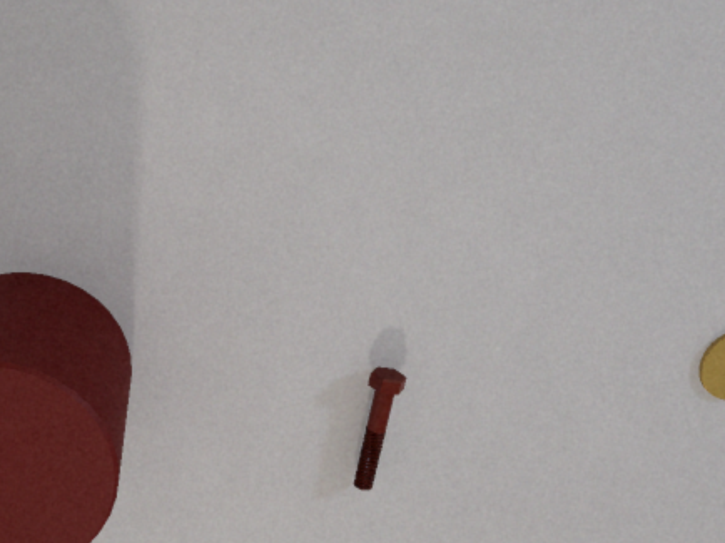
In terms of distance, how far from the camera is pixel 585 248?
27.0cm

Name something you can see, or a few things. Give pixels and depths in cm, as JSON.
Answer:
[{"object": "cylinder", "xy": [0, 431], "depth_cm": 19.6}, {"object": "bolt", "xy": [376, 423], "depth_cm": 26.8}]

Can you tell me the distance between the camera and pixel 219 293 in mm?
255

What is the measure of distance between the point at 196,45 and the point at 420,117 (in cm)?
6.0

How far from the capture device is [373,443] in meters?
0.27

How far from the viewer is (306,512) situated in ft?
0.93

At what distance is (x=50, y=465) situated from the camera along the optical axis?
20.0cm

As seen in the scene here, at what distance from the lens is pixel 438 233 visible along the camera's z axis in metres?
0.26

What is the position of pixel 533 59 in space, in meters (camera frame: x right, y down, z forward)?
(0.044, -0.055, 0.249)

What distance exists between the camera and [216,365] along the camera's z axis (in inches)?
10.30

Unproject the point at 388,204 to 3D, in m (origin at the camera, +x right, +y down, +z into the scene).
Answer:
(0.007, -0.018, 0.255)

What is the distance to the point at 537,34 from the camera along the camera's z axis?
247 millimetres
